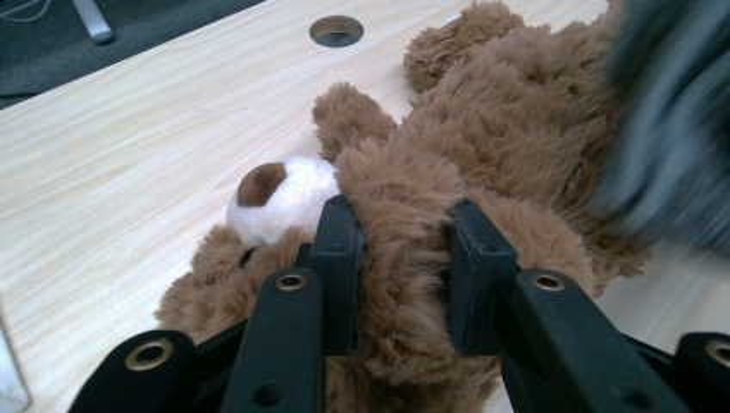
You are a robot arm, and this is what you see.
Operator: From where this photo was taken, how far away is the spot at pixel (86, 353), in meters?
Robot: Roughly 0.192 m.
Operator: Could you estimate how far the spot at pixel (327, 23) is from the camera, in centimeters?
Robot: Roughly 35.3 cm.
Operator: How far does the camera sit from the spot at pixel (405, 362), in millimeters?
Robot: Roughly 85 mm.
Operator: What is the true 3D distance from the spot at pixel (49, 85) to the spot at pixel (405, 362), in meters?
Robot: Roughly 1.621 m.
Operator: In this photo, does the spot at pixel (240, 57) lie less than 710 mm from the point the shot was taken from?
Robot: Yes.
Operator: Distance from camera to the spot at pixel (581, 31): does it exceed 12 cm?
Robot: Yes.
